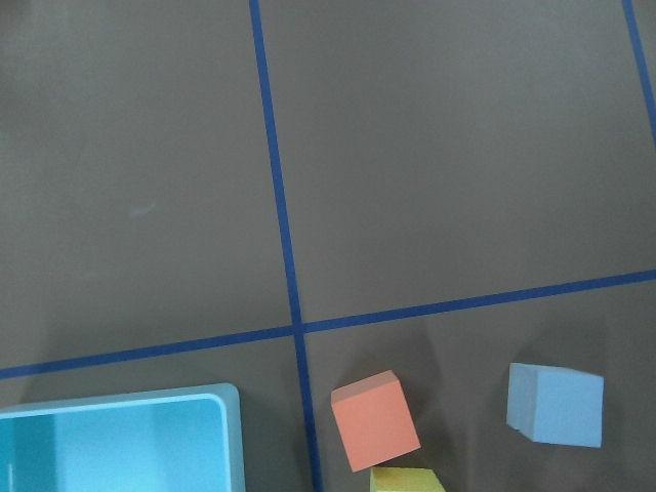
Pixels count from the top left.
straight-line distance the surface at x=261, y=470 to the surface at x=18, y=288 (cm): 31
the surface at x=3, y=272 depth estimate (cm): 48
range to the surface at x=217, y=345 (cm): 48
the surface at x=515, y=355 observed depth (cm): 48
